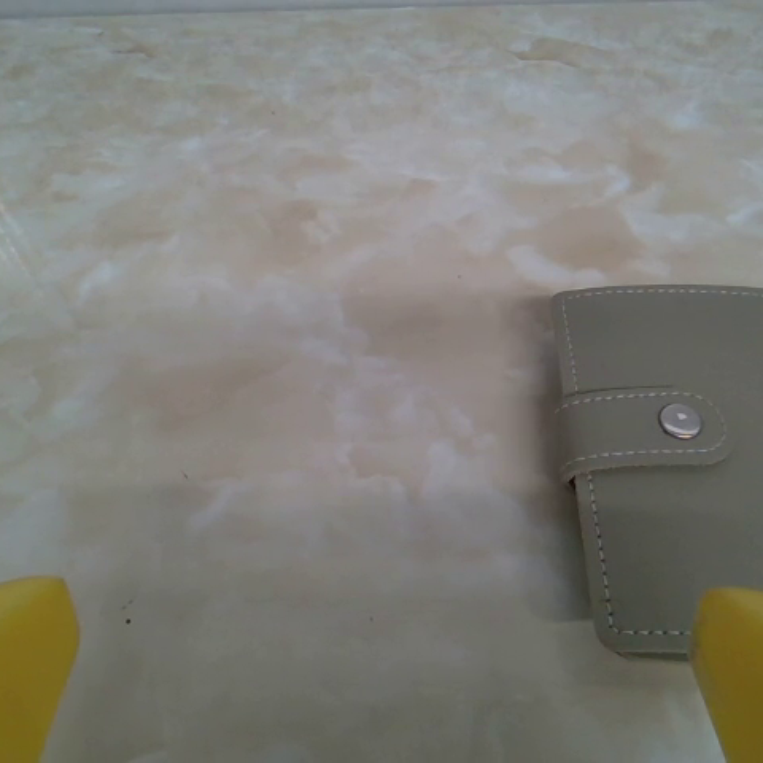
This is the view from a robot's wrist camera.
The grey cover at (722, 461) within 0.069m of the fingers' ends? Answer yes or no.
No
